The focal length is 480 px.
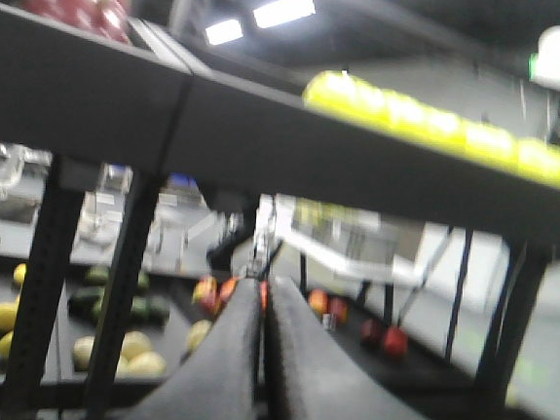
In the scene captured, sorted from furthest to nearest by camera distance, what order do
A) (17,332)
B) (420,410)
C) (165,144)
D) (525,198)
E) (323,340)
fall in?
1. (420,410)
2. (17,332)
3. (525,198)
4. (165,144)
5. (323,340)

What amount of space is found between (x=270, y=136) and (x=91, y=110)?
0.127 metres

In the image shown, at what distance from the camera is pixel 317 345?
0.087 m

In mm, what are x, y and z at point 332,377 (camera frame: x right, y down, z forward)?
(8, 25, 74)

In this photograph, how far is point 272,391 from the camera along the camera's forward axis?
8.6cm

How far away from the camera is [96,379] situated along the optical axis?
86.2 centimetres

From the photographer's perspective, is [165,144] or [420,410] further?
[420,410]

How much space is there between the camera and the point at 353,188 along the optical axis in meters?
0.439

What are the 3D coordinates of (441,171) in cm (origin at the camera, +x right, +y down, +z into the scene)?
(16.0, -3.8, 48.5)

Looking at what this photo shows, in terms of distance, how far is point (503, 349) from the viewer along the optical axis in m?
1.185

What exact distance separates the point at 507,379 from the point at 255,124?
3.976ft

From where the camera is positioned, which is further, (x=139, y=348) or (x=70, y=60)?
(x=139, y=348)

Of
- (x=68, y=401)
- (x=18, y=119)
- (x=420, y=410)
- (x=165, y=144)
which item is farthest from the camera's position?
(x=420, y=410)

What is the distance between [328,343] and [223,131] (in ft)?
0.878

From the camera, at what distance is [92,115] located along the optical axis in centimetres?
30.2

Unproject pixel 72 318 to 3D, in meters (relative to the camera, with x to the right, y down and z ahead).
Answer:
(-0.558, 0.290, 1.300)

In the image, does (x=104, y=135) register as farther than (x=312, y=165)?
No

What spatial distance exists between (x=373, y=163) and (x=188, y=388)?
1.269ft

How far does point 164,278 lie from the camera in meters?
1.658

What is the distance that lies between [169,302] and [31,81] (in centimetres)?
139.0

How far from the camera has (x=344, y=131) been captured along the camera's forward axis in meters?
0.410

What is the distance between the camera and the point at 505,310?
3.675ft

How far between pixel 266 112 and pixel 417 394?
1.222 meters
